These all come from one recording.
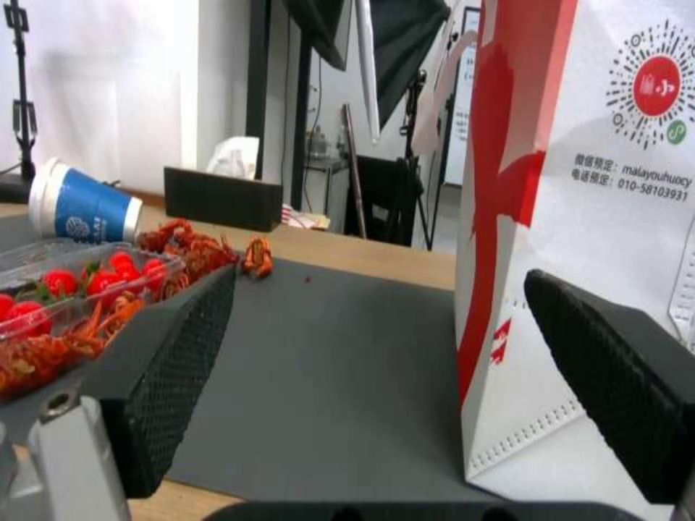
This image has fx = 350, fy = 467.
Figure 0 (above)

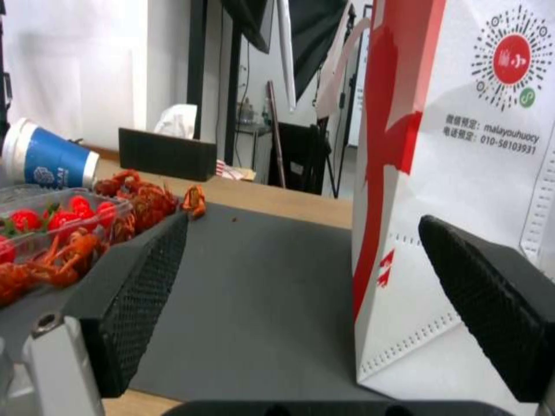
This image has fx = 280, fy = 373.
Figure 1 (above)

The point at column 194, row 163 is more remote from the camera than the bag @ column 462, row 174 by 54 cm.
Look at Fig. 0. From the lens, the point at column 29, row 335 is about 25 cm away.
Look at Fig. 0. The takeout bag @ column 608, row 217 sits 19 cm from the camera.
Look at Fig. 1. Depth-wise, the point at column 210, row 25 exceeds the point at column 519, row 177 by 82 cm.
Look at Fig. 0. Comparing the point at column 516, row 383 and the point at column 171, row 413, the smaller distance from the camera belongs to the point at column 171, row 413.
